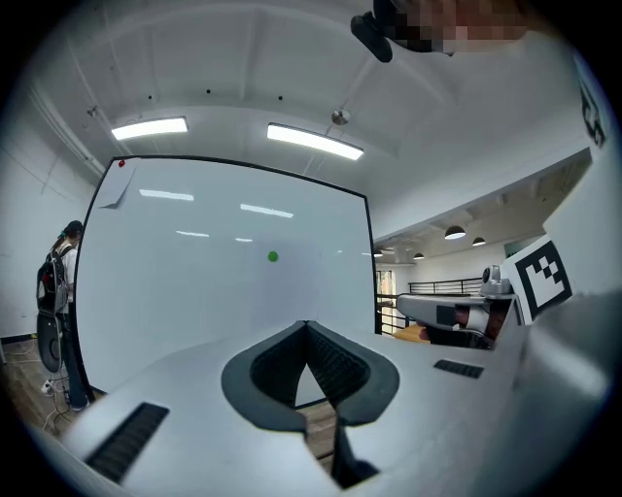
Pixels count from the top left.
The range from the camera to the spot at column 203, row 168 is 0.402 m.
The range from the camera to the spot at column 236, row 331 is 0.354 m.
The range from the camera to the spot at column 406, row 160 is 2.256 m.
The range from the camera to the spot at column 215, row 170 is 0.419 m.
